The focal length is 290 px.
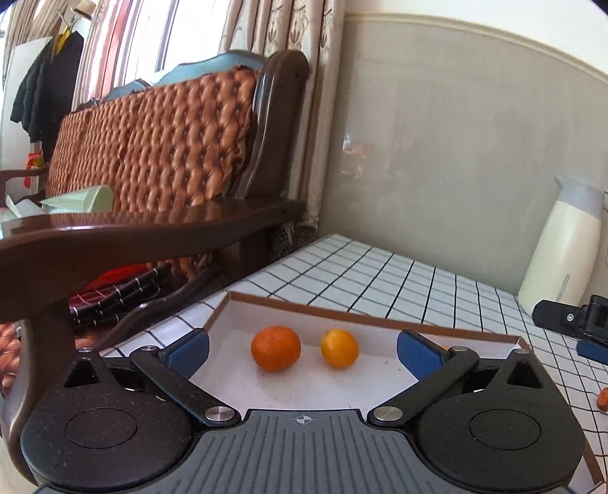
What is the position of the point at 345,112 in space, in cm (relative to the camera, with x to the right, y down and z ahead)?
(9.5, -30.7, 60.2)

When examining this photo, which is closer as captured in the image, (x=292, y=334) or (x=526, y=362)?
(x=526, y=362)

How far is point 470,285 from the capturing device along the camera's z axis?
19.16 inches

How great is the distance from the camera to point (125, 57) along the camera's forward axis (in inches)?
47.63

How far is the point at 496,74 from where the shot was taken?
41.6cm

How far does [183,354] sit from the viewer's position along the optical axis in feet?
0.329

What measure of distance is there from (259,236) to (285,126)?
23.6 cm

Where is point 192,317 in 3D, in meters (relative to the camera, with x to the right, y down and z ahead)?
(-0.119, 0.074, 0.284)

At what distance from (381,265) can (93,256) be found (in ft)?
1.488

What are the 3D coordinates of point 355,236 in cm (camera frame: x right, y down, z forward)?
(12.0, -2.6, 65.9)

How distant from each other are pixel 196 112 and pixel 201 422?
2.152 feet

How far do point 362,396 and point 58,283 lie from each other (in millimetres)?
300

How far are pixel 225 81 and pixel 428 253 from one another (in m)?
0.579

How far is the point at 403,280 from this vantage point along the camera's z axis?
18.17 inches

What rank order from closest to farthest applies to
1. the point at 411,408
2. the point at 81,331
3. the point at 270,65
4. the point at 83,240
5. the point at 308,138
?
the point at 411,408 → the point at 83,240 → the point at 81,331 → the point at 270,65 → the point at 308,138

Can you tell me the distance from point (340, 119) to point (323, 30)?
0.228m

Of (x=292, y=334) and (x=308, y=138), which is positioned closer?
(x=292, y=334)

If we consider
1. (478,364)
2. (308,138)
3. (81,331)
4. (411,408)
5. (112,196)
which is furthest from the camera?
(112,196)

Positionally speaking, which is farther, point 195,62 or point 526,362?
point 195,62

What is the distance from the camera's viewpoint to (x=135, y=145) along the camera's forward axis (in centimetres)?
68.5

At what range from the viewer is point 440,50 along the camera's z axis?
18.08 inches

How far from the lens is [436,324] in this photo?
0.348 m

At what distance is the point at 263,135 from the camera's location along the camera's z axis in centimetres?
51.7
